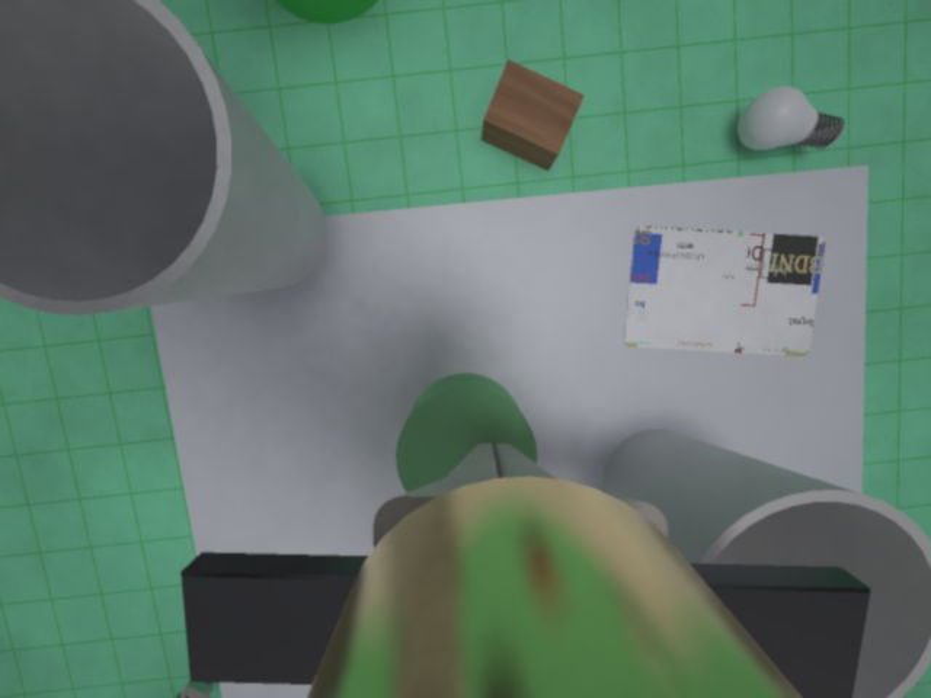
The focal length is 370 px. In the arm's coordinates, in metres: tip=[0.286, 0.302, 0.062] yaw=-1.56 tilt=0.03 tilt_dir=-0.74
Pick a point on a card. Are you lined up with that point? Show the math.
Card: pixel (723, 291)
Spot straight below the gripper: (492, 453)
Offset right in the picture ≈ 0.106 m
Offset up in the picture ≈ 0.064 m
Picture right, in the arm's axes = (cos(yaw), sin(yaw)) = (cos(-1.56), sin(-1.56)) = (0.011, -1.000)
Picture up, in the arm's axes = (-sin(yaw), cos(yaw)) = (1.000, 0.011)
Move = offset right · picture right + offset up · picture up = 0.106 · (0.011, -1.000) + 0.064 · (1.000, 0.011) = (0.065, -0.105) m
Goal = tip + move = (0.286, 0.302) + (0.065, -0.105) = (0.351, 0.197) m
Length of the move = √(0.065² + (-0.105)²) = 0.123 m
Lined up (within 0.02 m)? 0.123 ≥ 0.02, so no
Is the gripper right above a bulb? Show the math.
Bulb: pixel (786, 121)
Spot straight below the gripper: (492, 453)
Offset right in the picture ≈ 0.110 m
Offset up in the picture ≈ 0.128 m
Picture right, in the arm's axes = (cos(yaw), sin(yaw)) = (cos(-1.56), sin(-1.56)) = (0.011, -1.000)
Picture up, in the arm's axes = (-sin(yaw), cos(yaw)) = (1.000, 0.011)
Move = offset right · picture right + offset up · picture up = 0.110 · (0.011, -1.000) + 0.128 · (1.000, 0.011) = (0.129, -0.109) m
Goal = tip + move = (0.286, 0.302) + (0.129, -0.109) = (0.415, 0.193) m
Length of the move = √(0.129² + (-0.109)²) = 0.169 m
Lined up (within 0.02 m)? 0.169 ≥ 0.02, so no
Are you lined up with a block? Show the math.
Block: pixel (530, 115)
Spot straight below the gripper: (492, 453)
Offset right in the picture ≈ 0.012 m
Offset up in the picture ≈ 0.129 m
Picture right, in the arm's axes = (cos(yaw), sin(yaw)) = (cos(-1.56), sin(-1.56)) = (0.011, -1.000)
Picture up, in the arm's axes = (-sin(yaw), cos(yaw)) = (1.000, 0.011)
Move = offset right · picture right + offset up · picture up = 0.012 · (0.011, -1.000) + 0.129 · (1.000, 0.011) = (0.129, -0.011) m
Goal = tip + move = (0.286, 0.302) + (0.129, -0.011) = (0.415, 0.291) m
Length of the move = √(0.129² + (-0.011)²) = 0.129 m
Lined up (within 0.02 m)? 0.129 ≥ 0.02, so no
